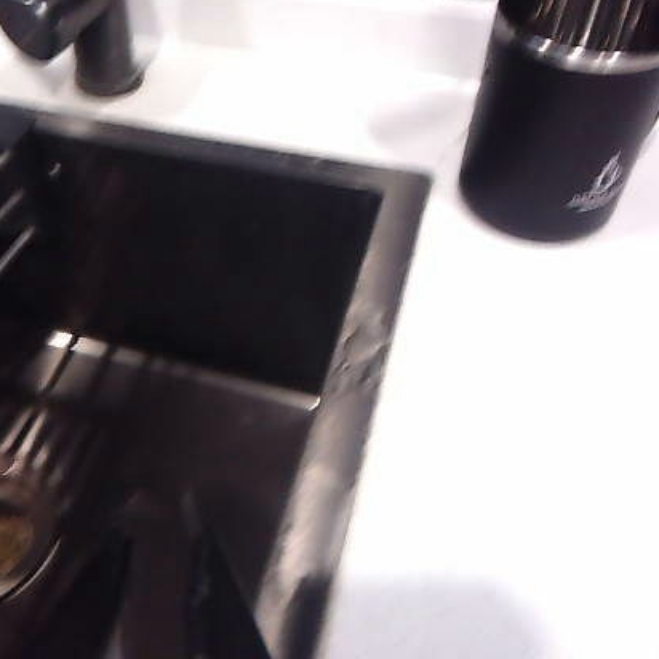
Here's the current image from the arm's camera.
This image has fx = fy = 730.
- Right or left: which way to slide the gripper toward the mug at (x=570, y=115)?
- Right.
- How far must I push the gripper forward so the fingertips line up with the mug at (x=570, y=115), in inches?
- About 10.1 inches.
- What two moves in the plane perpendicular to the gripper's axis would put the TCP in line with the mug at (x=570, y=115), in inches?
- Right by 6.0 inches, then down by 1.1 inches.
